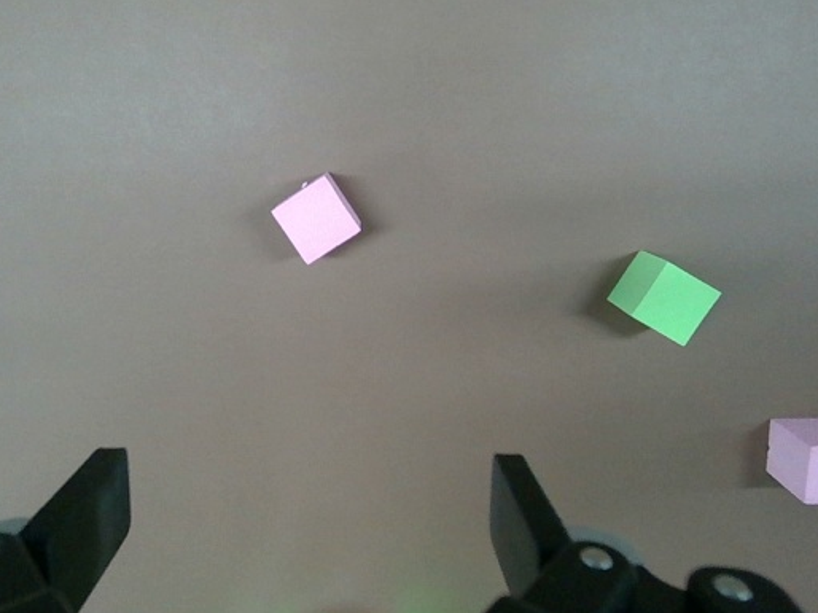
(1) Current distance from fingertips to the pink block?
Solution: 0.406 meters.
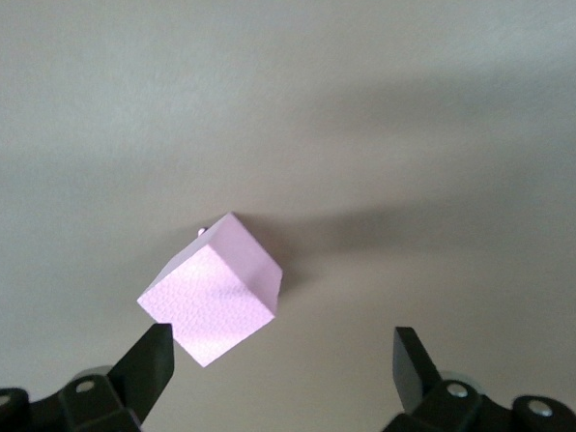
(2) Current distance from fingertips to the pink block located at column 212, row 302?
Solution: 0.072 meters.
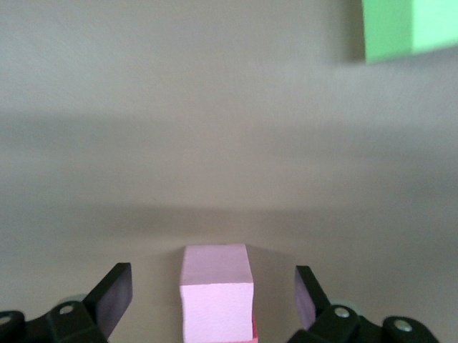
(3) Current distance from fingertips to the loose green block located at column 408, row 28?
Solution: 0.213 meters.
